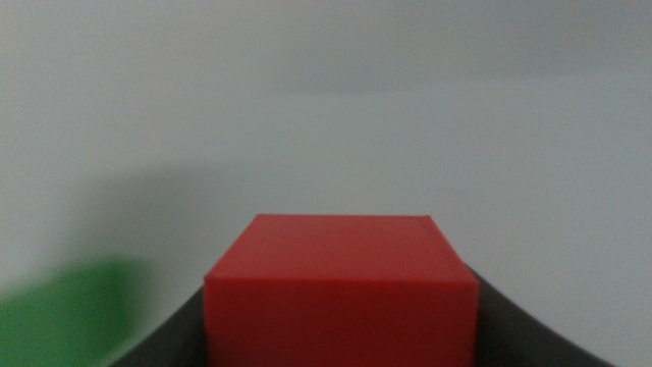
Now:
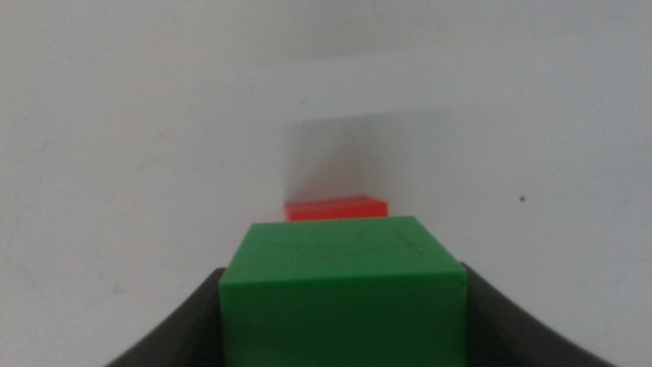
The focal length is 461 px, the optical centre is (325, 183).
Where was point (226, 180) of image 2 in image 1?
hidden
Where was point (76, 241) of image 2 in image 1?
hidden
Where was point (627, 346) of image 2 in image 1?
out of view
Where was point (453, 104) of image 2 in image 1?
out of view
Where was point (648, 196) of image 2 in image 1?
out of view
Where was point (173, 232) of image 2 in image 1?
hidden
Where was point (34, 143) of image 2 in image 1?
hidden
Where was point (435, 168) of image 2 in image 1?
out of view
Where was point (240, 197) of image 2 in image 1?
hidden
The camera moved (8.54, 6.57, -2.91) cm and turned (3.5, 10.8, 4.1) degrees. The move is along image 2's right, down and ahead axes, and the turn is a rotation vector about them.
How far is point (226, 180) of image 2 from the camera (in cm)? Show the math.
In image 1: hidden, so can't triangulate
Estimated depth ≈ 26.8 cm
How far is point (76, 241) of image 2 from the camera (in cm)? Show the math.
In image 1: hidden, so can't triangulate
Estimated depth ≈ 25.8 cm
